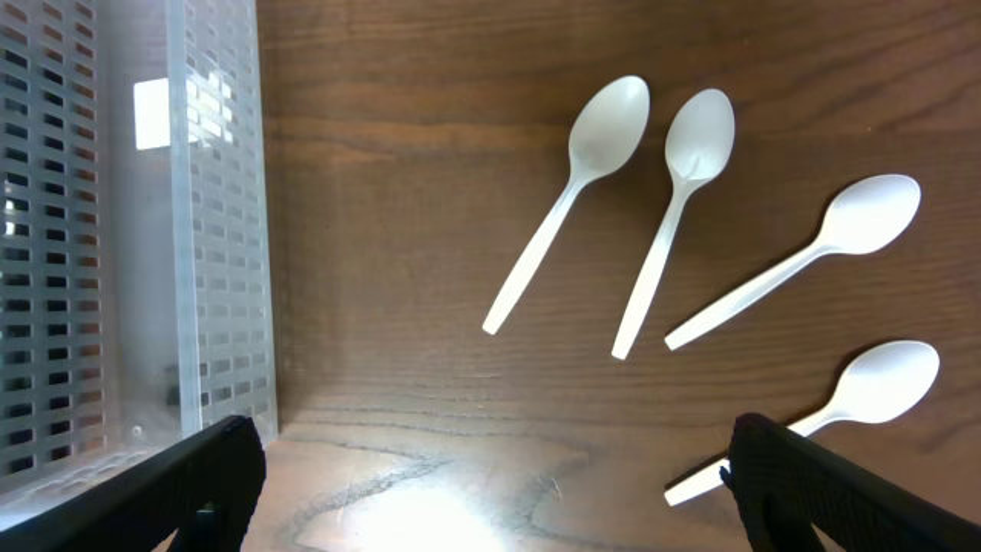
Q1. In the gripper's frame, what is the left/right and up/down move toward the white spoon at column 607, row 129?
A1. It's 68 mm to the right and 28 mm up.

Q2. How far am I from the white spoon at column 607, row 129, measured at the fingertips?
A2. Looks like 234 mm.

